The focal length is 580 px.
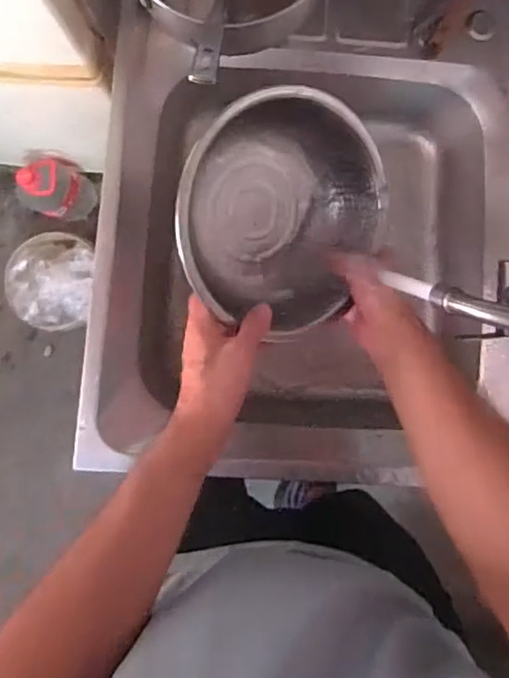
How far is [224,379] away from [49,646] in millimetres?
197

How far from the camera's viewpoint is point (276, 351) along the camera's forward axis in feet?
2.71

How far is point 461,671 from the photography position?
0.39 metres

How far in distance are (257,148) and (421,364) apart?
27.0 cm

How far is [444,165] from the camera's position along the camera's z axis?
30.32 inches

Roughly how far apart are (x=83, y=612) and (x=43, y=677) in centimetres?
3.6

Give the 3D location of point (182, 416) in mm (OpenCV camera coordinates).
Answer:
(-55, 53, 476)

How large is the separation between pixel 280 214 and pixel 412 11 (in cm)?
30.7

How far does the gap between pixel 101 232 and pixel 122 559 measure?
1.158 feet

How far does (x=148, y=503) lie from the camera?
0.44 meters

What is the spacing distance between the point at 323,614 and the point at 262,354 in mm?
440

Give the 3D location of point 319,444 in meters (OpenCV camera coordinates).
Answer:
(0.080, 0.116, 0.734)

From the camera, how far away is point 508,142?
25.31 inches

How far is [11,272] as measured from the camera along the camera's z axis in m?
1.27

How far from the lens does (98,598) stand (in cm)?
41.2

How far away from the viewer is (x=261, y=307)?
1.740 feet

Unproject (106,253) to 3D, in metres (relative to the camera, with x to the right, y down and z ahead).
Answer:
(-0.164, -0.103, 0.648)

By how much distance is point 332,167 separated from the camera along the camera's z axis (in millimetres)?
600
